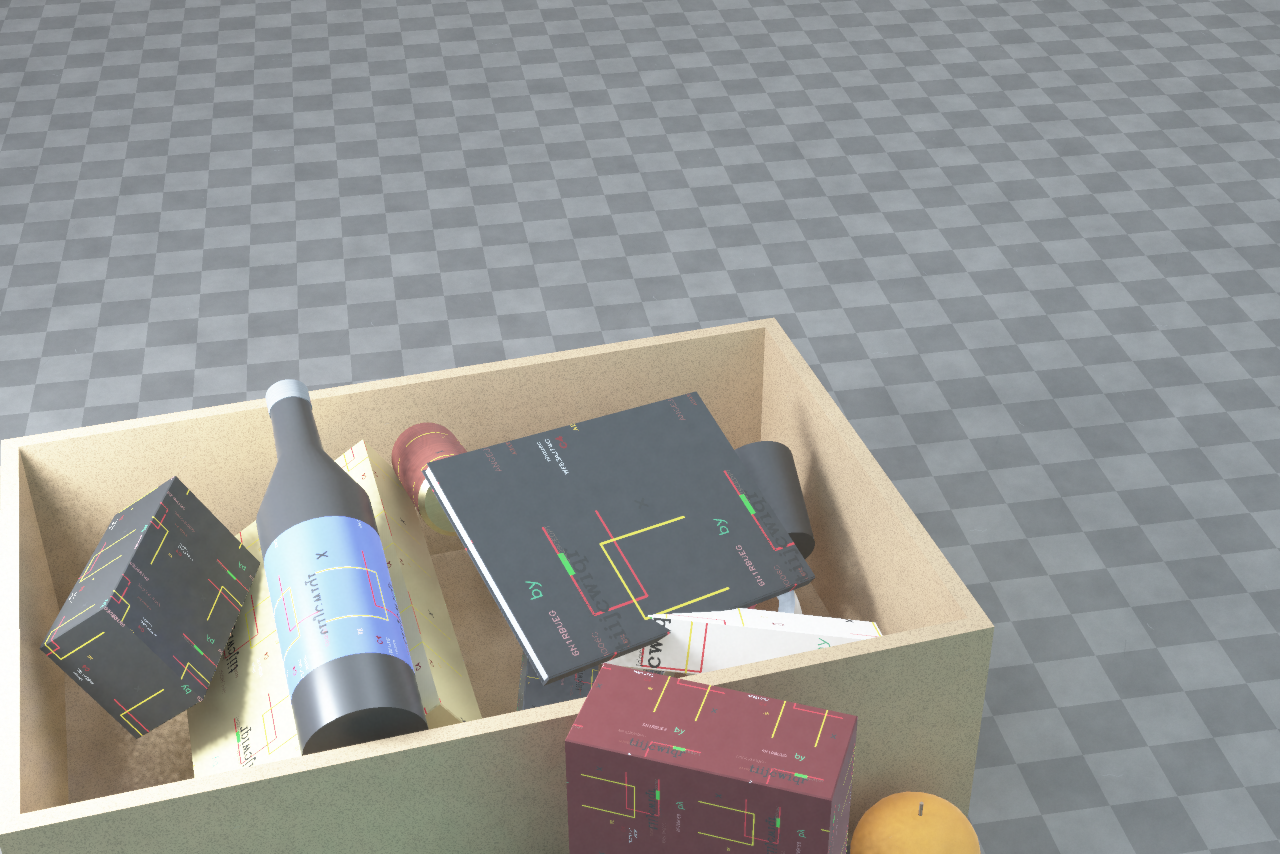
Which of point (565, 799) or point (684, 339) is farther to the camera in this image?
point (684, 339)

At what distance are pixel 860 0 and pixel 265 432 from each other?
1441 millimetres

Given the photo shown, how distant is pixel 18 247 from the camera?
6.178ft

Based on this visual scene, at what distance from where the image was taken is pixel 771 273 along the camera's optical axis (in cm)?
182.6

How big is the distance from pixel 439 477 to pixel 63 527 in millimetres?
353

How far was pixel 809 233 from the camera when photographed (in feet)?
6.230

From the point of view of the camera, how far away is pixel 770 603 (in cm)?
137.7

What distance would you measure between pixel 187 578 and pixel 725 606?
36.7cm

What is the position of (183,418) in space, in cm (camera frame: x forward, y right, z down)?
(129.9, -33.9, -0.6)

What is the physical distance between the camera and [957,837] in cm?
108.6

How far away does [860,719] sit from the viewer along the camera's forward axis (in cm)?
110.9

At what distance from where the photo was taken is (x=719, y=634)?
1.157m

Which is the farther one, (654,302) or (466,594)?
(654,302)

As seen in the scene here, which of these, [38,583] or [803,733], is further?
[38,583]

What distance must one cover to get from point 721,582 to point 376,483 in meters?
0.263

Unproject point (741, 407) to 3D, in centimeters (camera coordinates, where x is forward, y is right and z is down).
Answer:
(144.0, 8.4, -1.6)

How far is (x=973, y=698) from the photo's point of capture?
1129 millimetres
